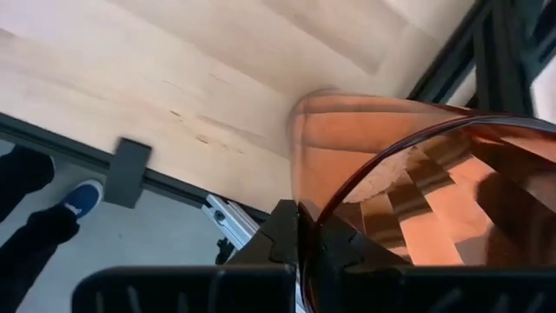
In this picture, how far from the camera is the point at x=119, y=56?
18.3 centimeters

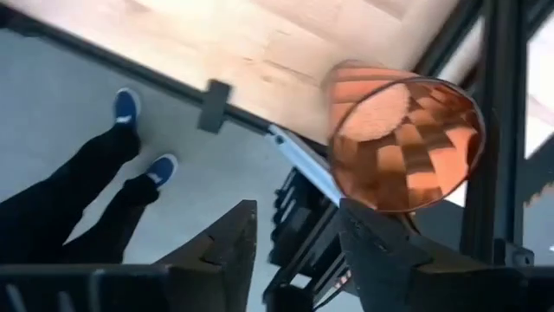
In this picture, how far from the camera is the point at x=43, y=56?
107.8 centimeters

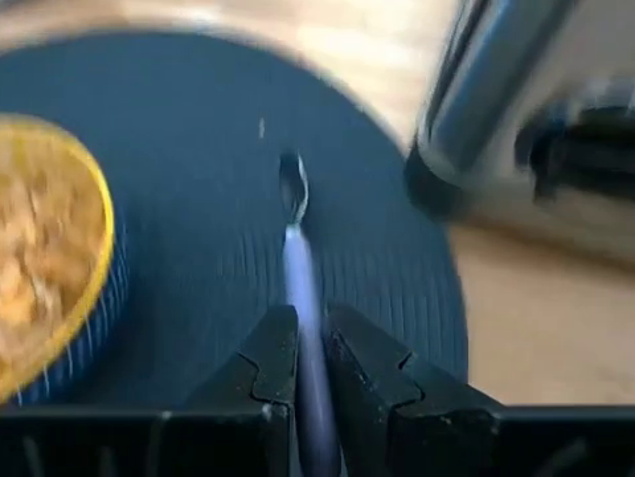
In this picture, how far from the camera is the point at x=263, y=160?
22.7 centimeters

